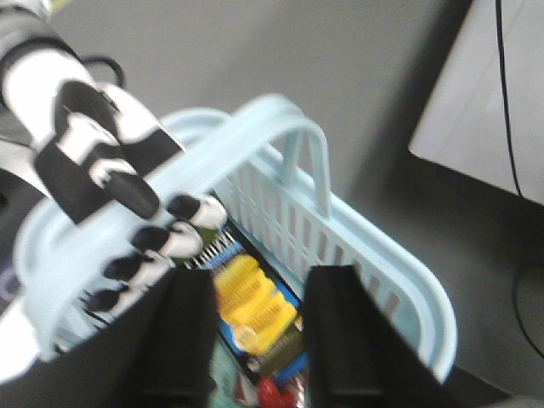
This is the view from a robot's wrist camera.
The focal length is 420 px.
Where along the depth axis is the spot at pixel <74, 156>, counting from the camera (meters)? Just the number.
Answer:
0.197
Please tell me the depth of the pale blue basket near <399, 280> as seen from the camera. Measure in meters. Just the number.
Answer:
0.299
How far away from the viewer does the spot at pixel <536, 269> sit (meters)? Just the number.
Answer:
1.101
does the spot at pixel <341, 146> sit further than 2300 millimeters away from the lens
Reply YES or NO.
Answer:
NO
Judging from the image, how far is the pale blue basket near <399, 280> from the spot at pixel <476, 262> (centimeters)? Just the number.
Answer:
95.1
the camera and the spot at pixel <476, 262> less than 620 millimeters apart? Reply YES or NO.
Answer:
NO
